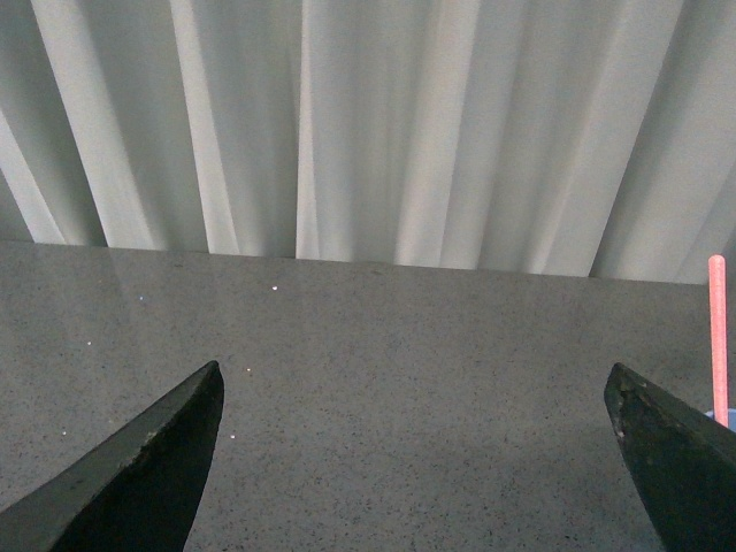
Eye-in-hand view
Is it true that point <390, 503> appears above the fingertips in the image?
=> No.
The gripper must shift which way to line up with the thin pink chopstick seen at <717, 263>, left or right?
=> Right.
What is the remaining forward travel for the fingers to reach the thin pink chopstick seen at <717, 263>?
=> 18.0 centimetres.
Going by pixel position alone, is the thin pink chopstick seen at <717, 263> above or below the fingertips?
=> Above.
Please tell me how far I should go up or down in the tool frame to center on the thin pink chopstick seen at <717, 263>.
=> 6.6 centimetres down.
